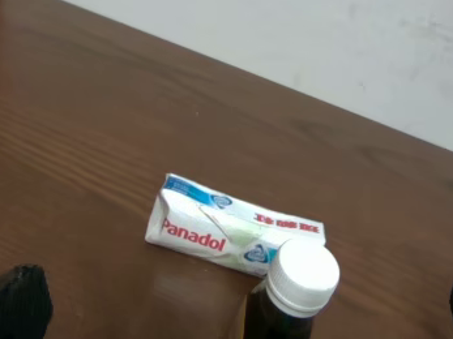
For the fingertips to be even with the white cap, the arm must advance 2.6in.
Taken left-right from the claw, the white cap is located 1.1in to the right.
